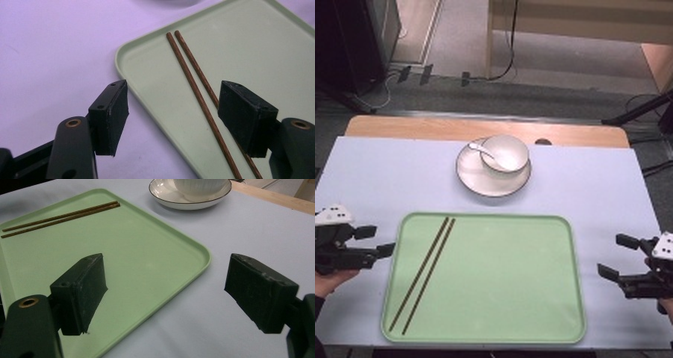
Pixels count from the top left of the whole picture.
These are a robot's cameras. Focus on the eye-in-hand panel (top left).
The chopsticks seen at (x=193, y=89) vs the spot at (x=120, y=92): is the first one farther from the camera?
yes
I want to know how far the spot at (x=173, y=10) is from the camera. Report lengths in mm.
277 millimetres
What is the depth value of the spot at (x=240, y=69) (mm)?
240 millimetres
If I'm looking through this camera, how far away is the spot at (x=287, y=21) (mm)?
337 millimetres
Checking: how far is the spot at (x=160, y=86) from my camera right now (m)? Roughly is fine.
0.19 metres
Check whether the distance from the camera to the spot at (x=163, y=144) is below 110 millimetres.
no
